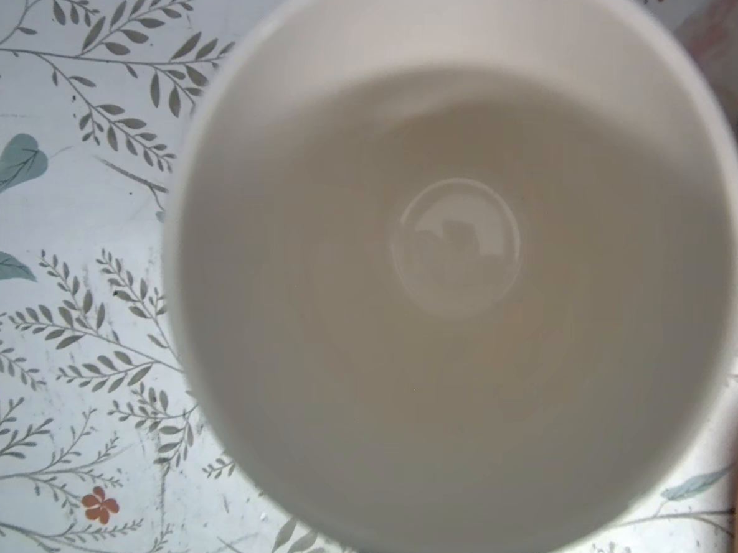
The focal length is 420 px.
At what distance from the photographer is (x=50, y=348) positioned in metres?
0.20

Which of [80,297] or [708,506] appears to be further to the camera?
[80,297]

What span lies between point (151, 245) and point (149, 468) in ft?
0.28

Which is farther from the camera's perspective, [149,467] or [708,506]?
[149,467]

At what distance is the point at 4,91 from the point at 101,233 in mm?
69

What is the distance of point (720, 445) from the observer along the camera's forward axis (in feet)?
0.46

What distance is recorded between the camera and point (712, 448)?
13.9 centimetres

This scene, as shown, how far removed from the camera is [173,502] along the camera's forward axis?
195 millimetres

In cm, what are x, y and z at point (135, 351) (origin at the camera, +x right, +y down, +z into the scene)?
(-9.1, 2.7, 19.3)

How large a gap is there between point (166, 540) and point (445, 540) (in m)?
0.17

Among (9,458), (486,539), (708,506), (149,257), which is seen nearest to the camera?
(486,539)

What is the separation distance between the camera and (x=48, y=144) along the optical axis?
7.63 inches

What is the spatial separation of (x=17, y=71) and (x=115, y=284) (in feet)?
0.30

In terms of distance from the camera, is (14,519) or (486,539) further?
(14,519)

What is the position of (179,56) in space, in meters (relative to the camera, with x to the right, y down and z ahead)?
(-0.073, -0.083, 0.177)

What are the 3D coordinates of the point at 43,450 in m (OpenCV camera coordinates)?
(-0.130, 0.065, 0.207)

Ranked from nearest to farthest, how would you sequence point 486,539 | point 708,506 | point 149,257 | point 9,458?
point 486,539 → point 708,506 → point 149,257 → point 9,458

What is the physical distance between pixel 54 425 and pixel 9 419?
0.065 feet

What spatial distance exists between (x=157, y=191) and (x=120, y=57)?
5.3cm

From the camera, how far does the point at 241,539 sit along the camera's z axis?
0.19 metres

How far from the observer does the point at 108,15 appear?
0.18m

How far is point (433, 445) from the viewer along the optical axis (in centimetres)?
8.5

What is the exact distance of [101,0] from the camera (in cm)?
18.3
